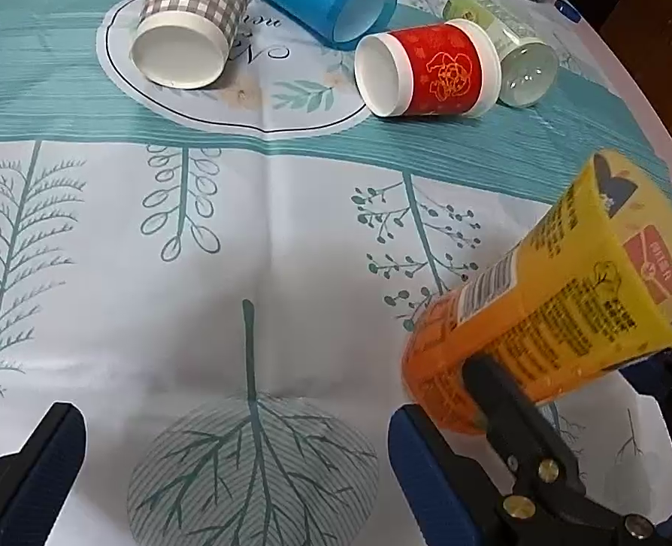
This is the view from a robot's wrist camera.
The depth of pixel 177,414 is 0.163 metres.
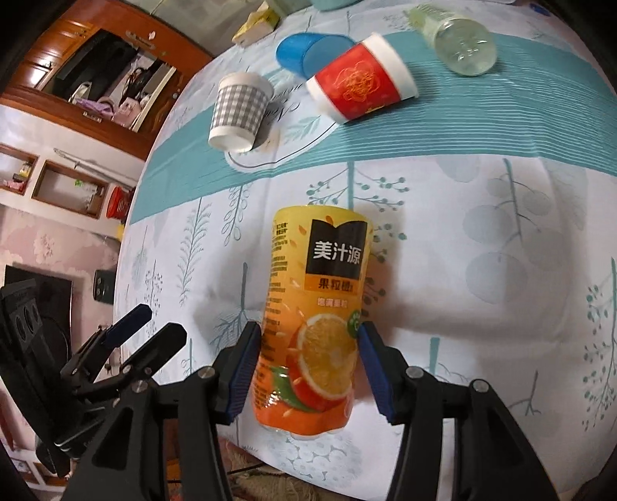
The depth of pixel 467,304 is 0.120 metres.
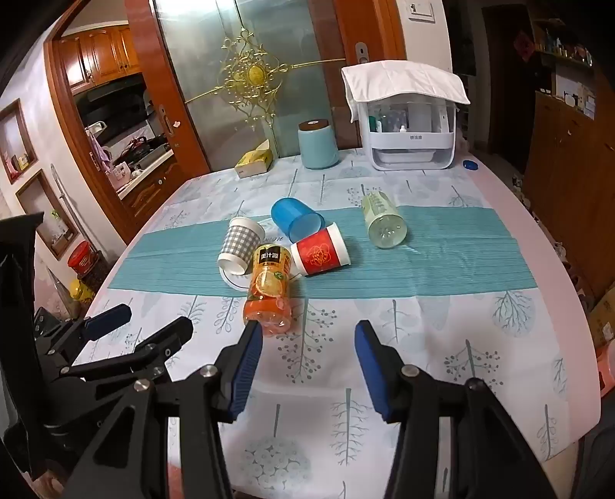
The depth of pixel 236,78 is 0.586 metres.
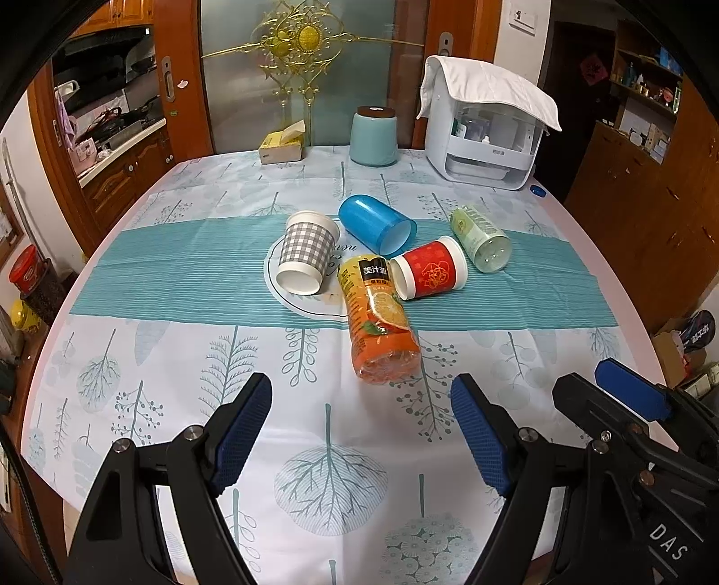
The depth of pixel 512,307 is 0.341 metres.
